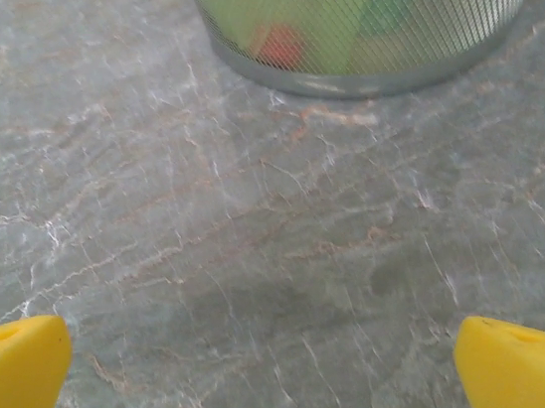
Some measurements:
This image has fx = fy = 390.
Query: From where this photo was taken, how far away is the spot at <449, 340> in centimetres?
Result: approximately 14.9 cm
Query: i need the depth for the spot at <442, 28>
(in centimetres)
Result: approximately 18.6 cm
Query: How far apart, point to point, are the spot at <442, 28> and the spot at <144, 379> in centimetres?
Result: approximately 20.7 cm
